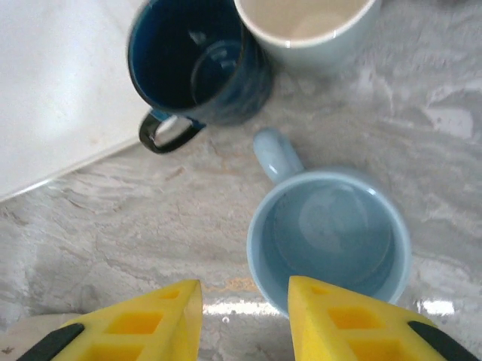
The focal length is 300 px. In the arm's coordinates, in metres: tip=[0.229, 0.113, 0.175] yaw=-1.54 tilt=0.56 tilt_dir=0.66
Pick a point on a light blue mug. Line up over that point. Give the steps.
Light blue mug: at (331, 240)
Where the gripper would land: (311, 222)
Offset right in the picture: about 0.016 m
Offset up in the picture: about -0.013 m
Picture right, in the arm's axes = (cos(yaw), sin(yaw)) = (cos(-1.54), sin(-1.54)) = (0.031, -1.000)
Picture up, in the arm's axes = (-sin(yaw), cos(yaw)) = (1.000, 0.031)
Move = offset right * picture right + offset up * picture up = 0.016 * (0.031, -1.000) + (-0.013) * (1.000, 0.031) = (-0.013, -0.016) m
New position = tip + move = (0.229, 0.113) + (-0.013, -0.016) = (0.216, 0.097) m
Distance to move = sqrt((-0.013)^2 + (-0.016)^2) = 0.021 m
Lined up before moving (within 0.02 m)? 0.021 >= 0.02, so no
